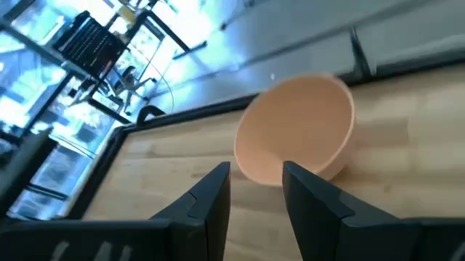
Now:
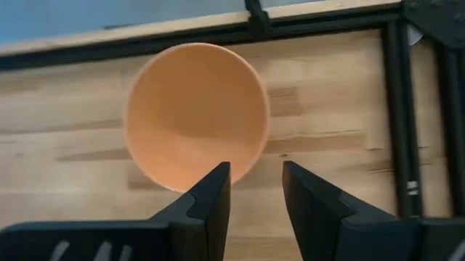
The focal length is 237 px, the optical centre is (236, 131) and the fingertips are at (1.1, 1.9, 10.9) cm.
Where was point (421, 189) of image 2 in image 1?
out of view
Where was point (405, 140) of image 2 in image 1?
out of view
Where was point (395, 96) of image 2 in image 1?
out of view
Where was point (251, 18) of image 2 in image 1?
[355, 64]
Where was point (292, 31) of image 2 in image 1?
[400, 69]
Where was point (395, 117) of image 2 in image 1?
out of view
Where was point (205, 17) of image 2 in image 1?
[321, 72]
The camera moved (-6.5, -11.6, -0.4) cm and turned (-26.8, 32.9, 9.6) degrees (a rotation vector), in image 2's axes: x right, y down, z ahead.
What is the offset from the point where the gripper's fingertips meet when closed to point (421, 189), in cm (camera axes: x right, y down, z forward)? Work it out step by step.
Match in image 1: out of view, so can't triangulate
Estimated depth ≈ 26.0 cm
Right of the camera ≈ 20.5 cm
Down from the camera ≈ 6.4 cm
Offset = (right, down, depth) − fingertips = (20.5, 6.4, 26.0) − (1.1, 1.9, 10.9) = (19.4, 4.5, 15.1) cm
Would the fingertips close on that exact spot? no
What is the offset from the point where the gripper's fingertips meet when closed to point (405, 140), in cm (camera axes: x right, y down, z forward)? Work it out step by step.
Match in image 1: out of view, so can't triangulate
Estimated depth ≈ 26.5 cm
Right of the camera ≈ 19.1 cm
Down from the camera ≈ 1.0 cm
Offset = (right, down, depth) − fingertips = (19.1, 1.0, 26.5) − (1.1, 1.9, 10.9) = (18.0, -0.9, 15.6) cm
Would the fingertips close on that exact spot? no
